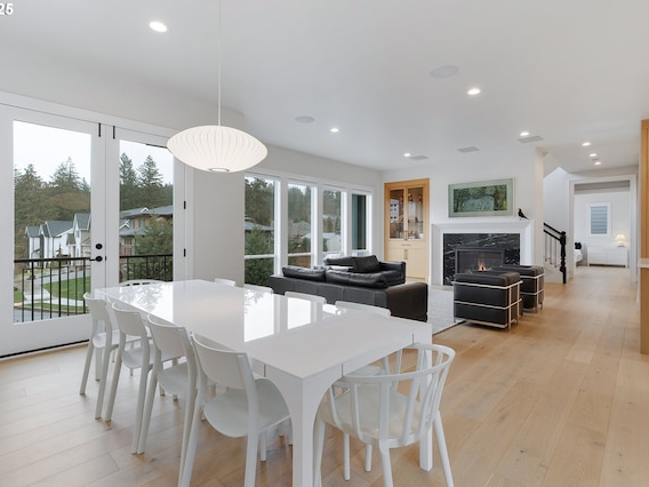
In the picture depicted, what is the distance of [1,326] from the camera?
10.1 feet

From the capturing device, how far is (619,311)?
5048 millimetres

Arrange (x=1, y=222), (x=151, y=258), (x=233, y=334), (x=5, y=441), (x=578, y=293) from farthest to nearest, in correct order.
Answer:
1. (x=578, y=293)
2. (x=151, y=258)
3. (x=1, y=222)
4. (x=5, y=441)
5. (x=233, y=334)

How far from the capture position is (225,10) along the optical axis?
253 centimetres

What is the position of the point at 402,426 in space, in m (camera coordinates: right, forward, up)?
(0.30, 1.31, -0.71)

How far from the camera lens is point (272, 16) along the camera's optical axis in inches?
102

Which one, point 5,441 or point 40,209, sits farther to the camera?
point 40,209

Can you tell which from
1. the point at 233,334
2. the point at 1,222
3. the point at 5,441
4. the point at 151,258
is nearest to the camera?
the point at 233,334

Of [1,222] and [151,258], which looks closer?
[1,222]

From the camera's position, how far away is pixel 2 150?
3059 mm

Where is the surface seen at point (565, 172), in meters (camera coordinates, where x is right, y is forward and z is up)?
(6.30, 8.88, 1.87)

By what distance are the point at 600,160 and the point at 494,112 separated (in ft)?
15.5

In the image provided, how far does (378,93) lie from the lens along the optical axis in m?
3.99

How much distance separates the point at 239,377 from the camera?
1.25 metres

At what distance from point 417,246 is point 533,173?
2.93 meters

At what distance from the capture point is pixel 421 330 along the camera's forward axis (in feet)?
5.51

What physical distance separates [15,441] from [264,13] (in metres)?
3.17

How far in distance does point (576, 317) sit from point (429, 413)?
15.3 feet

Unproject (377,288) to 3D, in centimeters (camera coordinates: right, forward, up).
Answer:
(55, 355, -47)

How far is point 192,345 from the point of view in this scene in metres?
1.47

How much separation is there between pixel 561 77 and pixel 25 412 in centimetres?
539

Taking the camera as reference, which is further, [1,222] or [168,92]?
[168,92]

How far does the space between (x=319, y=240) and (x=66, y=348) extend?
15.8 feet
